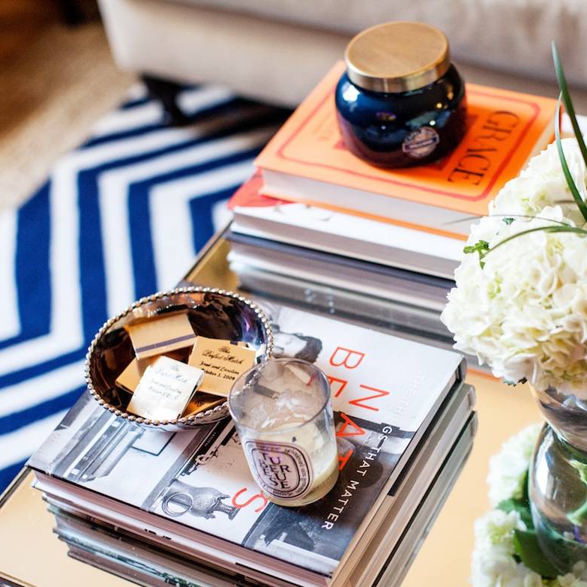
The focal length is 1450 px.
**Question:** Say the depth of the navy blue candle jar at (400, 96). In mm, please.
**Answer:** 1188

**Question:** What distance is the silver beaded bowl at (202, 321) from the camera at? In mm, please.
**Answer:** 1152

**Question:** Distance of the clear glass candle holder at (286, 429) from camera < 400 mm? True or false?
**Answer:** false

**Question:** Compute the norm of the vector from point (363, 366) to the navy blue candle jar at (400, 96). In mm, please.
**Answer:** 236

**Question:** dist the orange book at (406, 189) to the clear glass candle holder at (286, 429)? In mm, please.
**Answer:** 319

